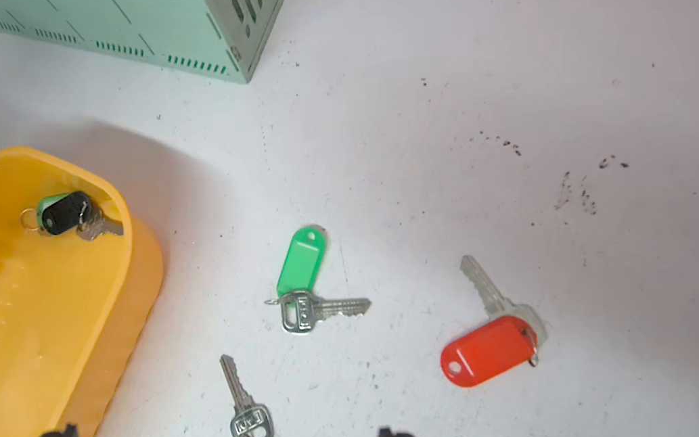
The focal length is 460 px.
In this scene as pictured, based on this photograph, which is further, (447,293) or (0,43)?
(0,43)

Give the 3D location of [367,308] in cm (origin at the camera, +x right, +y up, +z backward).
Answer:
(0.7, -5.0, -28.5)

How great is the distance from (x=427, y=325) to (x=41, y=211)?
280 millimetres

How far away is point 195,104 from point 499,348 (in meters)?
0.256

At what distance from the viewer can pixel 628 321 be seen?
271mm

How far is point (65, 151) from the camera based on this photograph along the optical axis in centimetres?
34.6

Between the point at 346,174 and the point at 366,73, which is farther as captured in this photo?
the point at 366,73

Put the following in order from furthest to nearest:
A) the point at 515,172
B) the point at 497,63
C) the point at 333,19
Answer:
the point at 333,19 → the point at 497,63 → the point at 515,172

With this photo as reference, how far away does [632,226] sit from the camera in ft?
0.934

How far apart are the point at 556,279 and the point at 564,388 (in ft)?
0.169

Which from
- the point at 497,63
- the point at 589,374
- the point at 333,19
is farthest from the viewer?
the point at 333,19

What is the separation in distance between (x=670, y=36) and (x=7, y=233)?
0.459 m

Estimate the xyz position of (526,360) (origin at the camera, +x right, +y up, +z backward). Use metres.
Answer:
(0.086, -0.069, -0.270)

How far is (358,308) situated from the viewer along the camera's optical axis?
11.21 inches

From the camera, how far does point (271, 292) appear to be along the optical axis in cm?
29.3

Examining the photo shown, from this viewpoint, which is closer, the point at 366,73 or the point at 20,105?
the point at 366,73

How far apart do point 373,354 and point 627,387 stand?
11.8 centimetres

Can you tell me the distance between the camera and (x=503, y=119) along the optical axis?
1.017 ft

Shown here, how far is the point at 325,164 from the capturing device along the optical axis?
0.314 metres

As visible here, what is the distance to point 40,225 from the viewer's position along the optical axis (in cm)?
30.4

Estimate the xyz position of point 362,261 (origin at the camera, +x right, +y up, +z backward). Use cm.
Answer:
(0.5, -2.5, -29.3)

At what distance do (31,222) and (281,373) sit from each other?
0.228m

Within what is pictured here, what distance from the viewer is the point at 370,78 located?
0.330m
